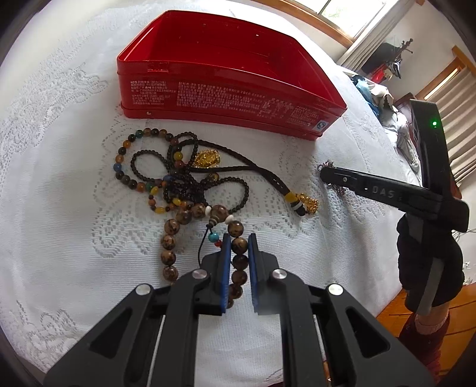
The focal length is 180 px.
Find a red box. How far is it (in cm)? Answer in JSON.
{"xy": [195, 66], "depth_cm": 11.6}
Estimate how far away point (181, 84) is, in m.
0.130
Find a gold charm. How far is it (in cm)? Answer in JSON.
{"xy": [208, 157], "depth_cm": 15.8}
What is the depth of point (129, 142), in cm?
13.9
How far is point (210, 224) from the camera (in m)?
0.129
